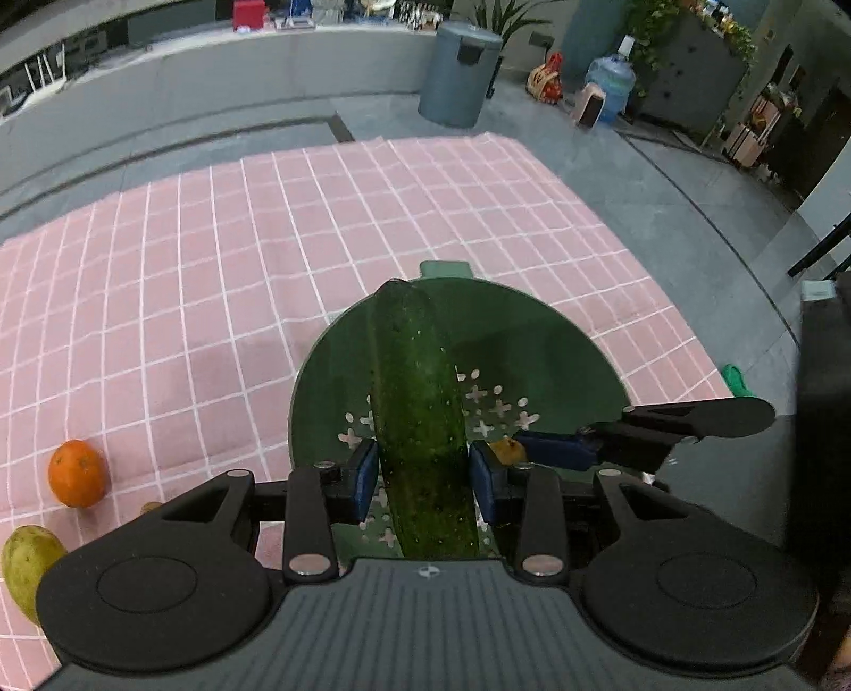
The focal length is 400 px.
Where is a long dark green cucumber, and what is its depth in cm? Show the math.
Position in the image: (418, 404)
Edges: (376, 428), (462, 414)
Apparent size = sqrt((462 - 376)**2 + (428 - 414)**2) = 87 px
True size ~ 3.1 cm
Distance = focal length * true size / apparent size = 400 * 3.1 / 87 = 14.3 cm
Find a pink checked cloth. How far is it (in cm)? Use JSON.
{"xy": [213, 266], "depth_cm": 30.2}
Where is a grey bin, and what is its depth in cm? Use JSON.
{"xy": [460, 75], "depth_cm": 116.0}
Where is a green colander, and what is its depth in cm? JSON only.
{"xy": [537, 340], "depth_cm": 25.2}
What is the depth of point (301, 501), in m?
0.082
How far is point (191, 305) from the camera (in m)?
0.278
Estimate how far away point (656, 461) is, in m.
0.149
